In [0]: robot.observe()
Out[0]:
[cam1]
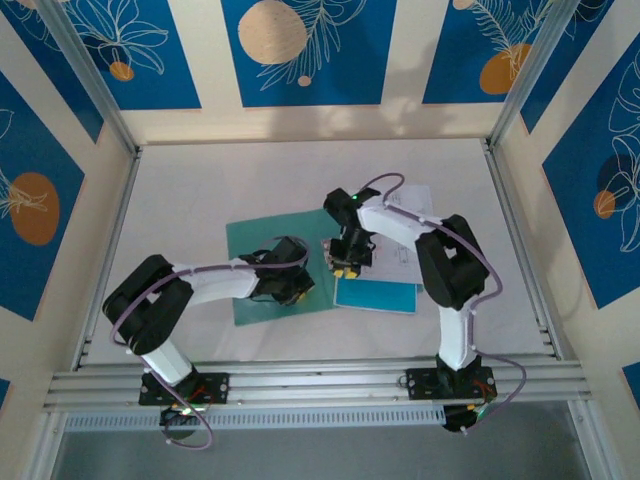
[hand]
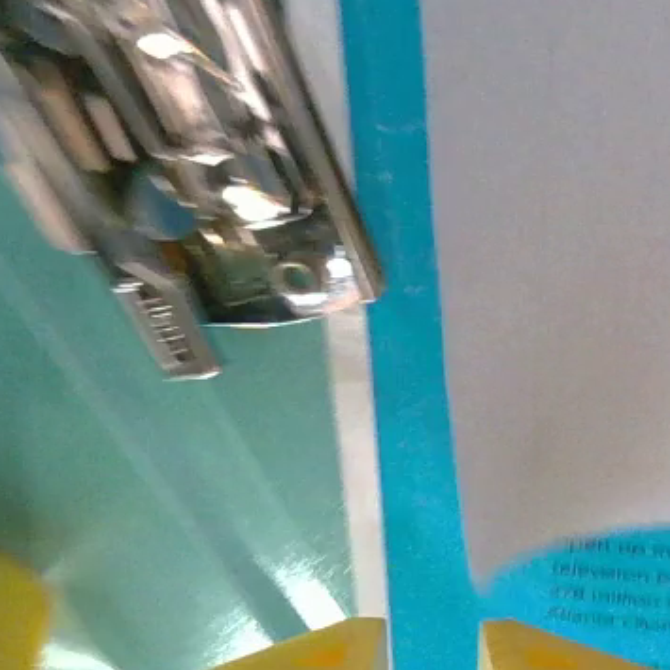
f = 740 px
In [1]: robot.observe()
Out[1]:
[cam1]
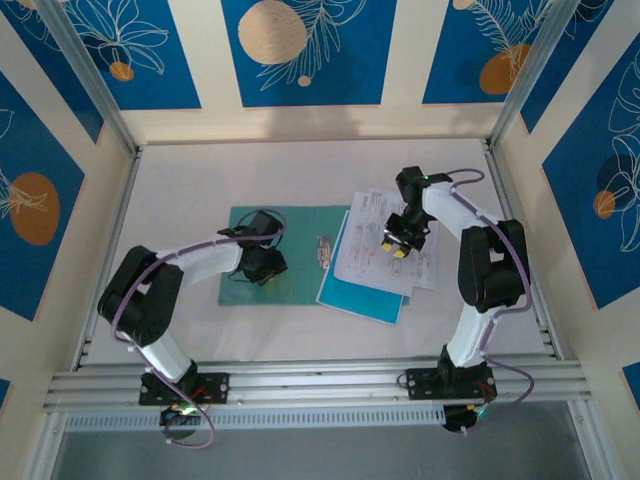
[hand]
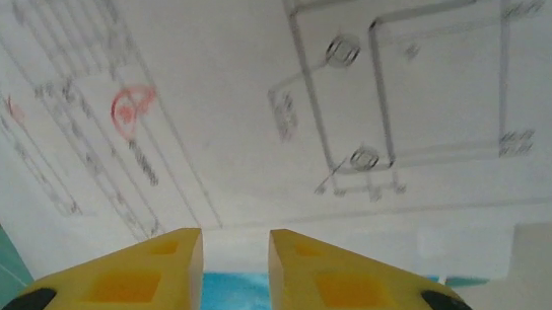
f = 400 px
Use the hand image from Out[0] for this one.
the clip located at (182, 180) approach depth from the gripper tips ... 2.1cm
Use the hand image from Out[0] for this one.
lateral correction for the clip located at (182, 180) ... left
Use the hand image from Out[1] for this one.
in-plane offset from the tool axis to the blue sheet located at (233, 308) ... 0.0cm to the left / 12.6cm down
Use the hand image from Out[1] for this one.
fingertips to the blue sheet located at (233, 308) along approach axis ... 7.5cm
